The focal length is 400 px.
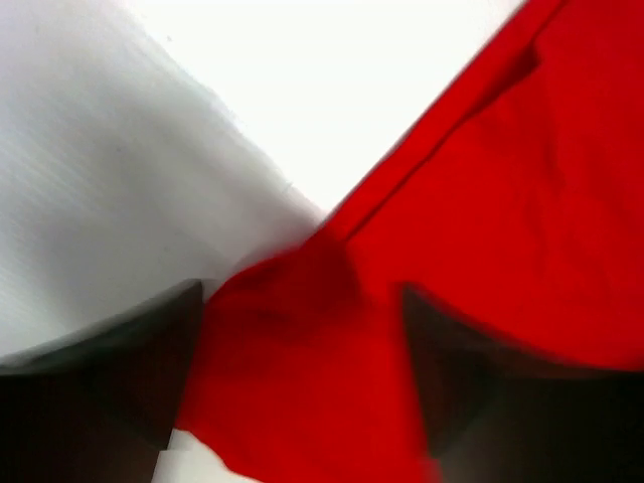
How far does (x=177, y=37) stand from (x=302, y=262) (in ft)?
0.344

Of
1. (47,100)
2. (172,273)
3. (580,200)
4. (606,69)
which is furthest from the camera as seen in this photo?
(580,200)

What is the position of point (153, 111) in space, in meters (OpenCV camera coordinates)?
(-0.062, -0.052, 0.151)

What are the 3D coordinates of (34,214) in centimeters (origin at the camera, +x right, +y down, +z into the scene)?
(-10.9, -1.2, 15.2)

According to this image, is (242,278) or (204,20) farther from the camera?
(242,278)

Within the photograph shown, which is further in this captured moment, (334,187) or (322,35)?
(334,187)

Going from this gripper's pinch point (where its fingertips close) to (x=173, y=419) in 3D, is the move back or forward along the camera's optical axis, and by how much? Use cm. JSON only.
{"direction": "back", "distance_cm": 2.8}

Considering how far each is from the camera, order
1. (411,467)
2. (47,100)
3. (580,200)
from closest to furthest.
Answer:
(47,100) < (580,200) < (411,467)

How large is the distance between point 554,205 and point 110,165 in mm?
221

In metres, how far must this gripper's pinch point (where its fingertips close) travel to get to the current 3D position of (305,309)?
0.048

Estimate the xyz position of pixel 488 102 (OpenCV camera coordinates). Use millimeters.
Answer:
(82, -68, 185)

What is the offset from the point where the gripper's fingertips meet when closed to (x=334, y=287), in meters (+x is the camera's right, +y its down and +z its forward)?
(0.015, 0.004, 0.046)

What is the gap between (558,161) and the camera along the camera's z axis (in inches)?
8.09

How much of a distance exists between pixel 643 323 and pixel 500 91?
20.1 cm

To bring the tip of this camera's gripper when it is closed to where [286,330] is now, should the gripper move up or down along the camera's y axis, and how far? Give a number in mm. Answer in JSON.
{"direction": "down", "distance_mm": 25}

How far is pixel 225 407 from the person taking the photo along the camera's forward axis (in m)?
0.199

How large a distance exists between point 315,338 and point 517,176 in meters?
0.133

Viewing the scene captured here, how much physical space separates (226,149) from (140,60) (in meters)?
0.044

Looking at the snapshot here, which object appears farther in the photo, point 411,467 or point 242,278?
point 411,467

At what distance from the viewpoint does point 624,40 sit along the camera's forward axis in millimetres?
193

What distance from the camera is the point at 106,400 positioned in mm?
83

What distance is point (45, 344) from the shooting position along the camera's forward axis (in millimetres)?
170

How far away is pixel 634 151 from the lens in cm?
21.6

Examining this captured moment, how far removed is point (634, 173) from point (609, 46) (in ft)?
0.241

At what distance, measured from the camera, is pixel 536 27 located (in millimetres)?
179

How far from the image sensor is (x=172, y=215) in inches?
6.52

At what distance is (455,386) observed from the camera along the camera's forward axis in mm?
91
